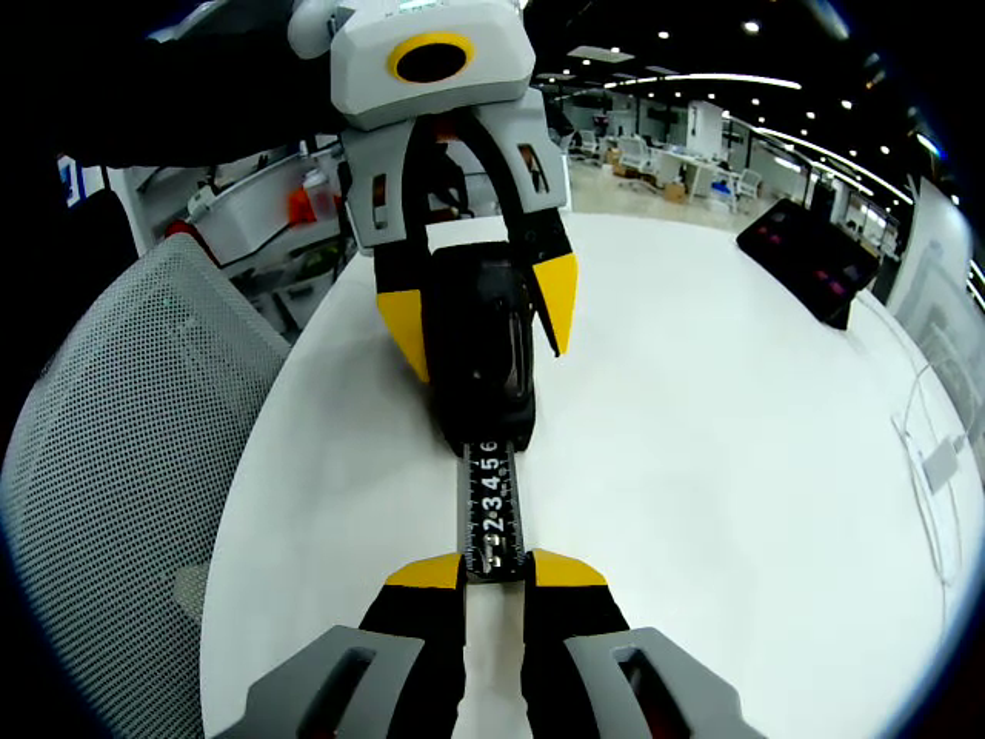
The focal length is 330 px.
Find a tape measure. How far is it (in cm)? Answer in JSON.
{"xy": [494, 553], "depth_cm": 11.6}
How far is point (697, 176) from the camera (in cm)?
268.7
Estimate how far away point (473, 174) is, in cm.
95.0
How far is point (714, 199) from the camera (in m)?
2.983
